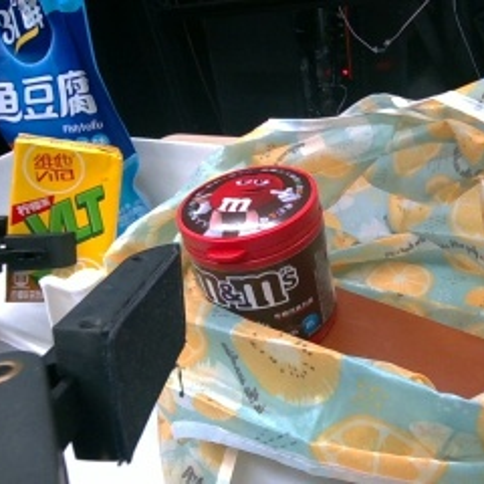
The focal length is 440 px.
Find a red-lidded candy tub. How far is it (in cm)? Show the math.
Pixel: (261, 247)
Endpoints: (192, 265), (326, 246)
Size in pixels = √((326 − 192)² + (265 − 246)²) = 135 px
True size ≈ 5.8 cm
Depth = focal length × true size / size in pixels = 440 × 5.8 / 135 = 18.9 cm
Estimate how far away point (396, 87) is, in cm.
169.1
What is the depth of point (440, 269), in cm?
31.1
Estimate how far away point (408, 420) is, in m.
0.15
